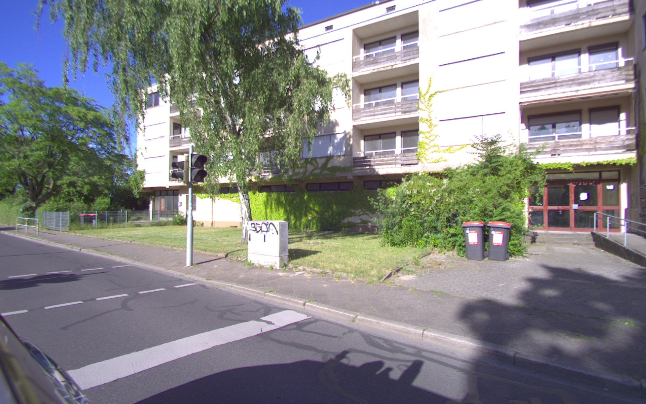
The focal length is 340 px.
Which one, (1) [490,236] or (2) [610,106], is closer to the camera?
(1) [490,236]

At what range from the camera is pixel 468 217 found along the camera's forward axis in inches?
424

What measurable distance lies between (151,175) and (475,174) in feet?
86.7

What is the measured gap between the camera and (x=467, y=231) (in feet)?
31.3

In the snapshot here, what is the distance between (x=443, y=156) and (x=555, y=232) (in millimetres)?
5998

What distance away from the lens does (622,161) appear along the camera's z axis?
530 inches

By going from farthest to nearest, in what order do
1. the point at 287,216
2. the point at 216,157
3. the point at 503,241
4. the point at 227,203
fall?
1. the point at 227,203
2. the point at 287,216
3. the point at 216,157
4. the point at 503,241

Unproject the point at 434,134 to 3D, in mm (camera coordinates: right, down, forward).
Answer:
(5969, -3327, 17199)

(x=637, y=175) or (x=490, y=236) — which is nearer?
(x=490, y=236)

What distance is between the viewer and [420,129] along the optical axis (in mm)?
18912

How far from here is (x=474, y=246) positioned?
30.8 feet

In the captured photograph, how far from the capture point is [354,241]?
1426 centimetres

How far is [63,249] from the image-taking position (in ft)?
47.6

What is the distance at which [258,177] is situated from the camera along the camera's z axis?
11123 mm

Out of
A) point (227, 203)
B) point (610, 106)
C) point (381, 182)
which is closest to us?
point (610, 106)

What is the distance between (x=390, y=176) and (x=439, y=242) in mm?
9045

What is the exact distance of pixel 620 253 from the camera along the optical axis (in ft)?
34.2

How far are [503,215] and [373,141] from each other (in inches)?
537

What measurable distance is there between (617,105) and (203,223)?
26.5 meters

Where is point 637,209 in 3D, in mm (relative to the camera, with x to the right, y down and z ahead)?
(13175, 353, 13854)

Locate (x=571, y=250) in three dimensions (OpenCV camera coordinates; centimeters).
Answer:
(922, 174, 1221)

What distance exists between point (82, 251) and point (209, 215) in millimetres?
14339

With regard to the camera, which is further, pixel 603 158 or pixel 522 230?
pixel 603 158
